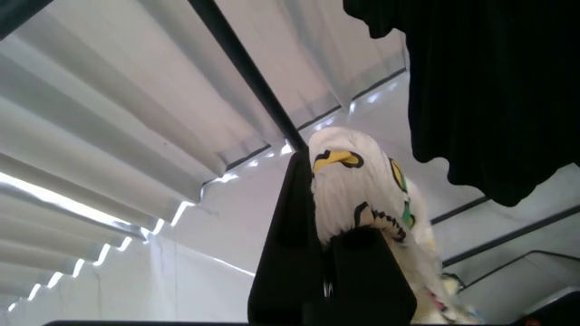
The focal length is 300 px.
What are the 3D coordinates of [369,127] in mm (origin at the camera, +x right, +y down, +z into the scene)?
(388, -174, 1413)

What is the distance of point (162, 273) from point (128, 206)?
15.13 inches

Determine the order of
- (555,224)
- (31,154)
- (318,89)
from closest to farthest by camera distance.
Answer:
(555,224)
(31,154)
(318,89)

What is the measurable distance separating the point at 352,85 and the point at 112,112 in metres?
1.08

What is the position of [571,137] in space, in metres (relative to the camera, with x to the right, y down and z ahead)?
(0.407, -0.038, 0.418)

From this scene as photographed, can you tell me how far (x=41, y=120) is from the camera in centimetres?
101.6

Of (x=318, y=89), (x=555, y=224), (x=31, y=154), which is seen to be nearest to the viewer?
(x=555, y=224)

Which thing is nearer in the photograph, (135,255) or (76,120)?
(76,120)

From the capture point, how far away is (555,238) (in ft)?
2.96

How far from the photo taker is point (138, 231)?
1.63 meters

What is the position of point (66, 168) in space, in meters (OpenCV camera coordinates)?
(-0.904, 0.022, 1.181)

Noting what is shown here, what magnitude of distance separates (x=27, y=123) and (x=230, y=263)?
953 millimetres

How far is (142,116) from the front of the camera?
3.971ft

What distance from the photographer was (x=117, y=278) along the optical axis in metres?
1.59

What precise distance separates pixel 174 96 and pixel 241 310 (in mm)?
933

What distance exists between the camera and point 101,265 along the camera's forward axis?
1.68 meters

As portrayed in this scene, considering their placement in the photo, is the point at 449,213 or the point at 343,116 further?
the point at 343,116

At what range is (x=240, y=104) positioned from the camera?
1334mm

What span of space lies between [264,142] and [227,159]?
229 millimetres

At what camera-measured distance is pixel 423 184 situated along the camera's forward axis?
116.1cm

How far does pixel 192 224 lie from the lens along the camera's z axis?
156.6 cm

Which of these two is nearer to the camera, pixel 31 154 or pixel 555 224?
pixel 555 224

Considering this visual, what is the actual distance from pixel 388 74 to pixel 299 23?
1.956 feet
